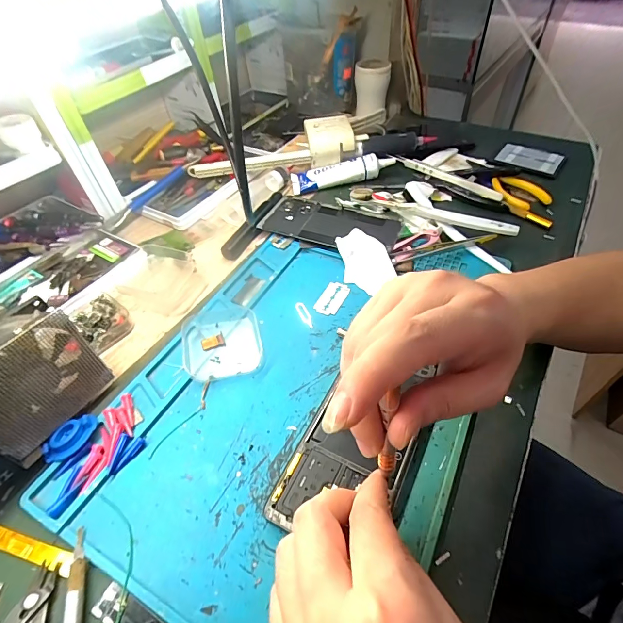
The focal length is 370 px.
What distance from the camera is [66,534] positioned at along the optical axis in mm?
229

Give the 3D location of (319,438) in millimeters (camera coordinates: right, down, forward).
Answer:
(6, 88, 252)

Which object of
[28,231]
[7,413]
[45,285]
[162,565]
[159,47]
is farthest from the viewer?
[159,47]

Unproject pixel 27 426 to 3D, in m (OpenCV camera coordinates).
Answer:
(-0.192, 0.079, 0.254)

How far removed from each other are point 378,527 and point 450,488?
9.6cm

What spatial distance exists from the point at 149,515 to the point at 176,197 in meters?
0.380

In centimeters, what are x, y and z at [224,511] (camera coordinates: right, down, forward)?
(-5.5, 12.8, 23.3)

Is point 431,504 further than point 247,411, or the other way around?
point 247,411

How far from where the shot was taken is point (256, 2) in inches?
23.32

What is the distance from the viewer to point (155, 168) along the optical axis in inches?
19.82

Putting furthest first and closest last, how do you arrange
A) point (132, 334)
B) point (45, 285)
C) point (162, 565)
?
point (45, 285) > point (132, 334) > point (162, 565)

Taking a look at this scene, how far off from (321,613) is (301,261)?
30.6 centimetres

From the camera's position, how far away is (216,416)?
0.279 meters

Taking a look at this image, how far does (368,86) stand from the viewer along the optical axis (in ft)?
1.865

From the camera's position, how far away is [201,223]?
0.453 meters

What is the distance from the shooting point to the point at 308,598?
0.464 ft

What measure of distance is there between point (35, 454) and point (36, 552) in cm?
6.4

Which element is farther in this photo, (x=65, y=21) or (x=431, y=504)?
(x=65, y=21)

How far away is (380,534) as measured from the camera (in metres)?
0.153

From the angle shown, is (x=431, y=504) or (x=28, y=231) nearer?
(x=431, y=504)

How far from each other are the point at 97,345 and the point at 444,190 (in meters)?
0.416

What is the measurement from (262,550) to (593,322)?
0.879ft

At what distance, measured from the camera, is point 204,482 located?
246 mm
